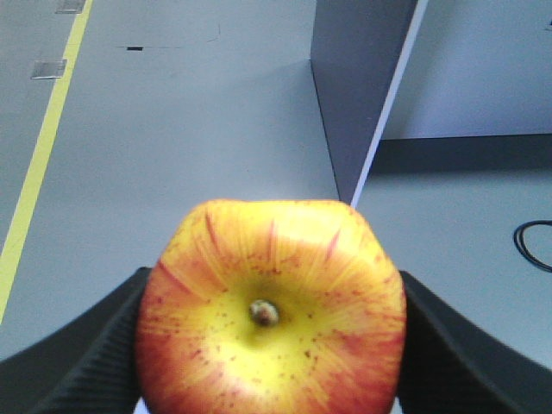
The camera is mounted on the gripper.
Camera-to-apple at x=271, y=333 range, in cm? I'd estimate 9.8 cm.
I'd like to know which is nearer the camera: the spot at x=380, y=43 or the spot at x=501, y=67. The nearer one is the spot at x=380, y=43.
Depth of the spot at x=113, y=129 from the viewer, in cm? I'd say 149.6 cm.
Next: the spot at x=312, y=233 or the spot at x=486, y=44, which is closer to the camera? The nearer one is the spot at x=312, y=233.
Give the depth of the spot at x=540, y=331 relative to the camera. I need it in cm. About 114.3 cm.
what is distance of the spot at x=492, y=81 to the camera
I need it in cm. 135.5 cm or so.
